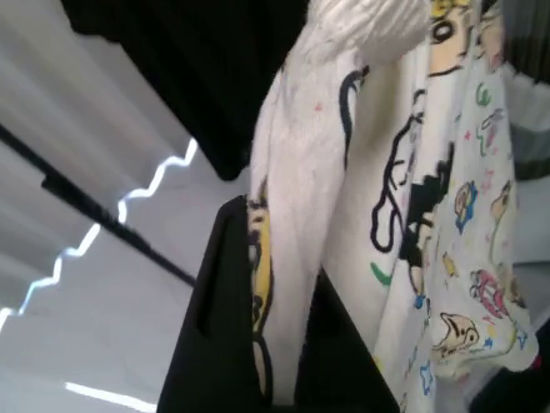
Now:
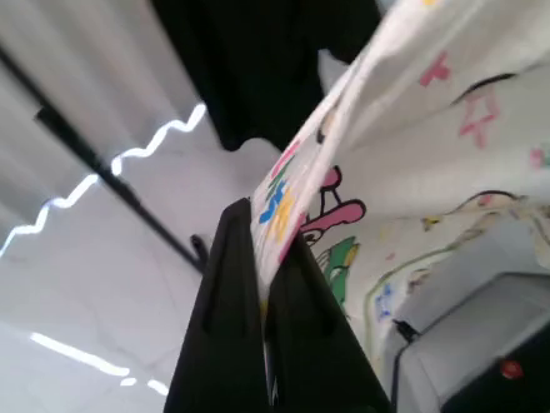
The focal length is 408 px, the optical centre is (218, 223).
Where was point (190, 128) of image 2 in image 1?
[188, 161]
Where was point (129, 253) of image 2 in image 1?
[145, 291]
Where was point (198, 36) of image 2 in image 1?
[180, 85]
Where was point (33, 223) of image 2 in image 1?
[50, 275]
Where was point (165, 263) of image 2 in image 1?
[182, 296]
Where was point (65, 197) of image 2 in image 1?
[76, 246]
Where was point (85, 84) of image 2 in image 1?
[82, 137]
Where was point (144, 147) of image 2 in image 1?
[146, 187]
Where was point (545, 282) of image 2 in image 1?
out of view
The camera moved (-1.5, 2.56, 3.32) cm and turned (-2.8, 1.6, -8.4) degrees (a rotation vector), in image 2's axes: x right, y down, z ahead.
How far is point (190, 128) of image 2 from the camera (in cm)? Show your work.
Match in image 1: (188, 161)
Lens distortion: small
Corrected for the turn = (188, 161) rotated by (2.8, -1.6, 8.4) degrees = (187, 136)
Parallax in y = 136 - 128 = 8 px, too small to triangulate
Depth by eye: about 157.1 cm
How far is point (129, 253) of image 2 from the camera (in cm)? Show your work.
Match in image 1: (145, 291)
Lens distortion: small
Corrected for the turn = (145, 291) rotated by (2.8, -1.6, 8.4) degrees = (126, 259)
Parallax in y = 259 - 253 = 6 px, too small to triangulate
Depth by eye: about 140.9 cm
